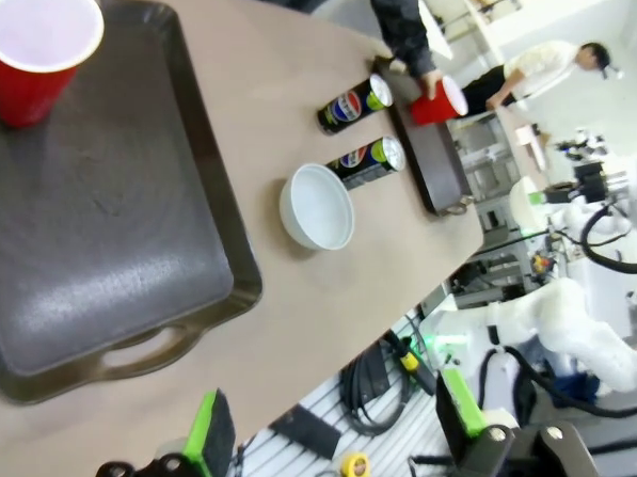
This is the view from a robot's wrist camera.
- Distance of the spot at [433, 301] relative to the spot at [140, 73]?
[A] 63.8 centimetres
[B] 93.0 centimetres
- B
- So how far away from us is the spot at [433, 301] in this picture?
[A] 220.4 centimetres
[B] 105.2 centimetres
- B
- How far is the spot at [12, 434] from the spot at [536, 21]?
[A] 255.8 centimetres
[B] 80.4 centimetres
[C] 143.4 centimetres
[D] 456.3 centimetres
- D
- How far back from the lens is the spot at [617, 65]?
[A] 139.0 centimetres
[B] 452.8 centimetres
[C] 206.0 centimetres
[D] 305.4 centimetres
- D
- Could you tell me how far apart the spot at [446, 446] and the spot at [34, 228] really are?
[A] 70.3 centimetres
[B] 108.3 centimetres
- B
- Which sits in front relative to the camera, the spot at [34, 228] or the spot at [140, 73]?
[A] the spot at [140, 73]
[B] the spot at [34, 228]
- B
